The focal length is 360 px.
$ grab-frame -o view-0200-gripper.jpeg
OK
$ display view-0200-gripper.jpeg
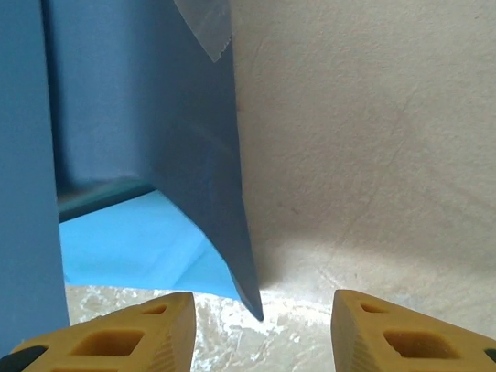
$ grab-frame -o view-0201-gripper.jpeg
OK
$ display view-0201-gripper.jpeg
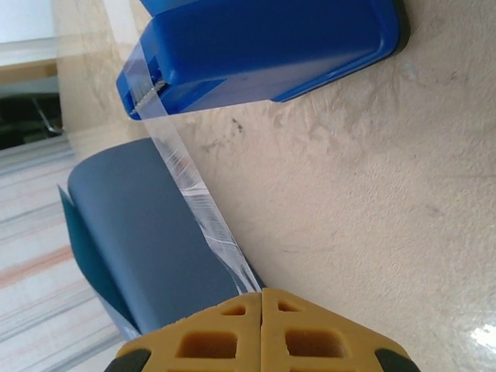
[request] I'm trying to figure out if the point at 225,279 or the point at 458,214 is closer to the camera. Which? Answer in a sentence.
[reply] The point at 225,279 and the point at 458,214 differ in depth, and the closer of them is the point at 458,214.
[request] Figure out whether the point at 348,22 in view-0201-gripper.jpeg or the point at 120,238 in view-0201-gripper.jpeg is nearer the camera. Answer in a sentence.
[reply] Out of the point at 120,238 in view-0201-gripper.jpeg and the point at 348,22 in view-0201-gripper.jpeg, closest to the camera is the point at 348,22 in view-0201-gripper.jpeg.
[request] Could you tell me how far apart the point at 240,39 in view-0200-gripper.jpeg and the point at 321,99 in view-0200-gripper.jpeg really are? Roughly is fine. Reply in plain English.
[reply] Straight-line distance, the point at 240,39 in view-0200-gripper.jpeg to the point at 321,99 in view-0200-gripper.jpeg: 4cm.
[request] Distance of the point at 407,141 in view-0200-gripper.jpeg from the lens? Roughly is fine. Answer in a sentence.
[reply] From where the picture was taken, the point at 407,141 in view-0200-gripper.jpeg is about 13cm away.
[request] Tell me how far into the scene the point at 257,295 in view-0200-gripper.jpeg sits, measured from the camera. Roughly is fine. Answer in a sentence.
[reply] The distance from the camera to the point at 257,295 in view-0200-gripper.jpeg is 14cm.
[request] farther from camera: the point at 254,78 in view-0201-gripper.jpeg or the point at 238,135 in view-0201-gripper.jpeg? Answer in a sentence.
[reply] When the point at 254,78 in view-0201-gripper.jpeg and the point at 238,135 in view-0201-gripper.jpeg are compared by camera distance, the farther is the point at 238,135 in view-0201-gripper.jpeg.
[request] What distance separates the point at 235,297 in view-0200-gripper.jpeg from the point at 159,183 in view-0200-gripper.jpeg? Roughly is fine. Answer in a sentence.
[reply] As the crow flies, the point at 235,297 in view-0200-gripper.jpeg to the point at 159,183 in view-0200-gripper.jpeg is 9cm.
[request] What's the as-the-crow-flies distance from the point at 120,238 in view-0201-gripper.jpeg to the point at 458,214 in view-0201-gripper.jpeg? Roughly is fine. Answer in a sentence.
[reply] A straight line from the point at 120,238 in view-0201-gripper.jpeg to the point at 458,214 in view-0201-gripper.jpeg would be 19cm long.
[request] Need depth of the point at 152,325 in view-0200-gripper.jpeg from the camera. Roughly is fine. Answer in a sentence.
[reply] From the lens, the point at 152,325 in view-0200-gripper.jpeg is about 7cm away.
